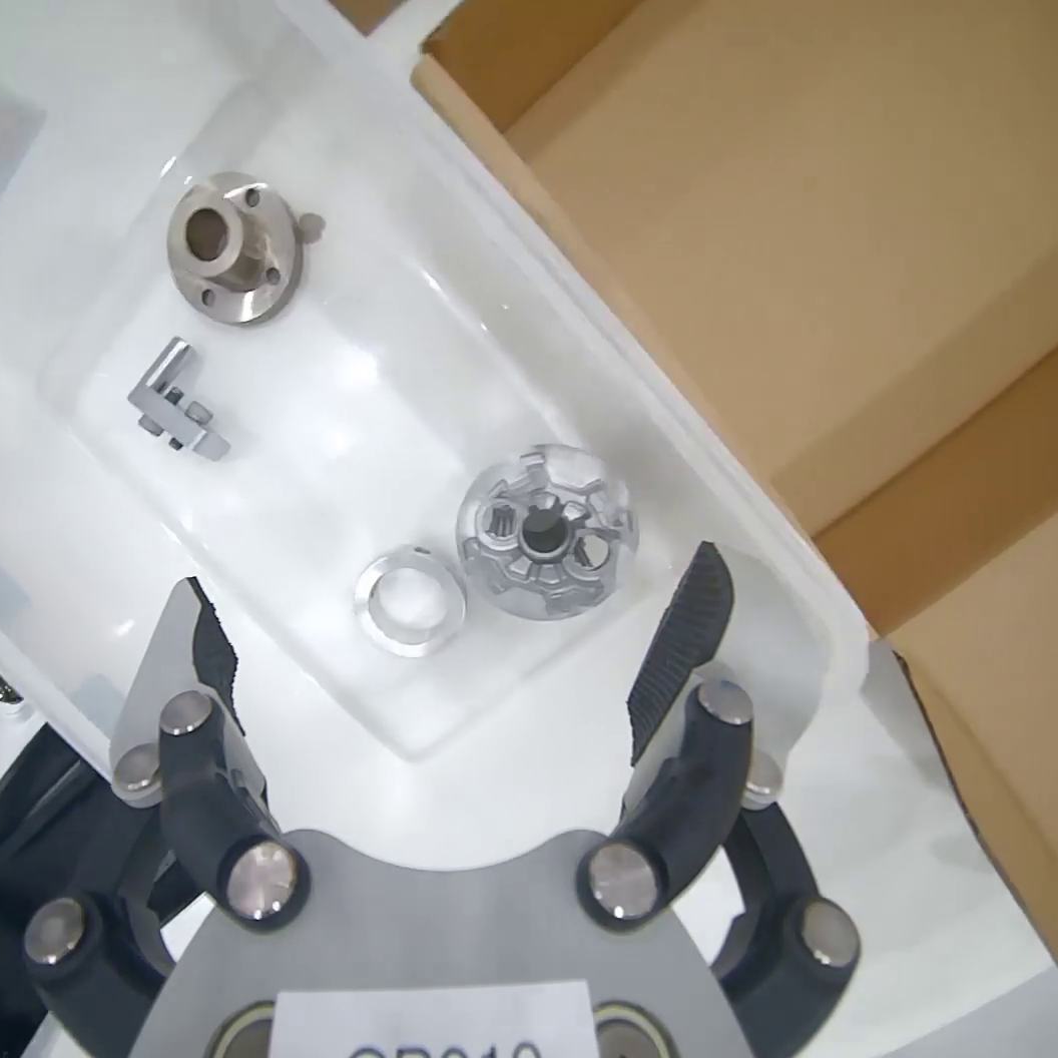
Reading the scene right to left like a line of text, which comes first, the toothed hub or the flange?
the toothed hub
Which way in the image would the toothed hub need to slide to cover the flange, right or left?
left
